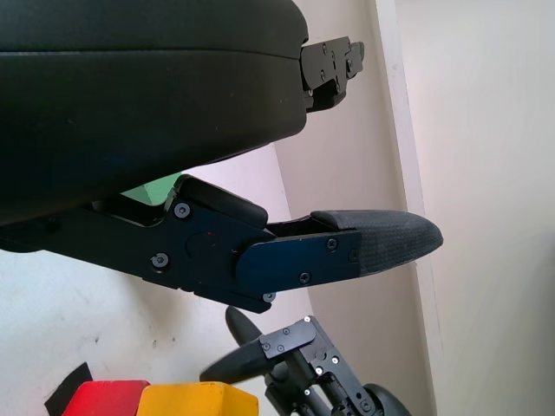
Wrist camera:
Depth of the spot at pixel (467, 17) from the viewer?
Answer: Looks like 52.3 centimeters.
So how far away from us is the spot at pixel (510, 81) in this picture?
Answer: About 53.0 centimeters from the camera.
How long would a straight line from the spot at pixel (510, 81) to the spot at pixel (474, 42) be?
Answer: It comes to 8.3 centimeters.
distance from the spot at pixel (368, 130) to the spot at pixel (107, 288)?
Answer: That's roughly 46.9 centimeters.
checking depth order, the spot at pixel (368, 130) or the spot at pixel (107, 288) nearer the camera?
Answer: That would be the spot at pixel (107, 288).
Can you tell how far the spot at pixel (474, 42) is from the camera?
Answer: Estimated at 52.9 centimeters.
